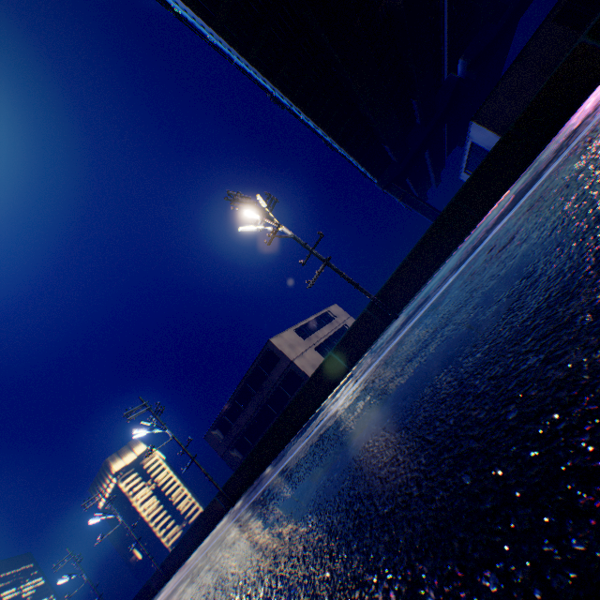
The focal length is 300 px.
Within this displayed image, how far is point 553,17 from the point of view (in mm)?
16953

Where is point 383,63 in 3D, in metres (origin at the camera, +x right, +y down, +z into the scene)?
(7.05, -19.89, 25.20)

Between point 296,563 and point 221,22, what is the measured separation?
18460mm

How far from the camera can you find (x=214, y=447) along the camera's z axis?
34.5 metres

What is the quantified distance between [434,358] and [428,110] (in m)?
45.8

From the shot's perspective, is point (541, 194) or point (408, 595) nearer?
point (408, 595)

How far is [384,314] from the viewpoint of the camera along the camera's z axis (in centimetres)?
1332

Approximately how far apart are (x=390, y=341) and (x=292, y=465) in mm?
3227

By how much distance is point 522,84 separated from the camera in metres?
18.0

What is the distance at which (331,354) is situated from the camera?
1478 cm

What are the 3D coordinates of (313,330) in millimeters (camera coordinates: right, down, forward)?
(1694, 3796, 37375)

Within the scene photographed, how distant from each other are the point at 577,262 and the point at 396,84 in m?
37.0

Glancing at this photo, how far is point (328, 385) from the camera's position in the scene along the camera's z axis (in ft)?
49.7

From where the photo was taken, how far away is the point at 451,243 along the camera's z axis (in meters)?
11.7

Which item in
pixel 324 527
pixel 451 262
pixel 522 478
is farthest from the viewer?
pixel 451 262

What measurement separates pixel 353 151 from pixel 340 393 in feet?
103

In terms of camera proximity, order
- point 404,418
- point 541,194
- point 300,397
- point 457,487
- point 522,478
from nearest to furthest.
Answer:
point 522,478 < point 457,487 < point 404,418 < point 541,194 < point 300,397

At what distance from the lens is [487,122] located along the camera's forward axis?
1903cm

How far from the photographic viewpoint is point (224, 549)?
16.1 ft

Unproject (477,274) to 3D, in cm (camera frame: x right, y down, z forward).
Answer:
(187, -27, 316)

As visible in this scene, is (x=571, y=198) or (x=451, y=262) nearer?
(x=571, y=198)

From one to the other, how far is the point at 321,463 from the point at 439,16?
129ft

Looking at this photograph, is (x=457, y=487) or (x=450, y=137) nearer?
(x=457, y=487)
